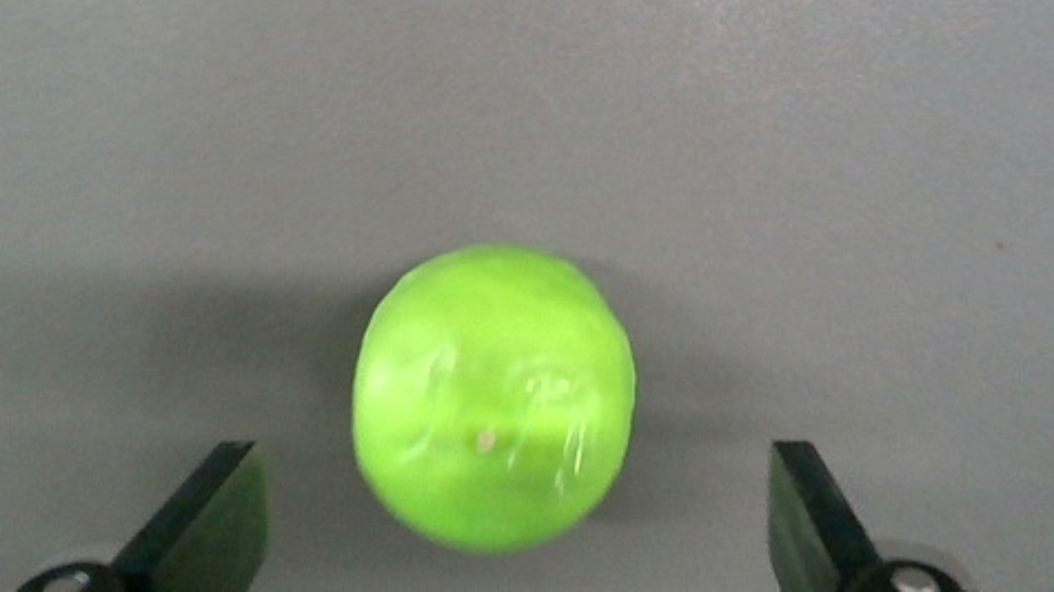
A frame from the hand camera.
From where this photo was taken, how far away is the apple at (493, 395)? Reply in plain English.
The apple at (493, 395) is at a depth of 19.0 cm.
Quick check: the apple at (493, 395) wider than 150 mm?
No.
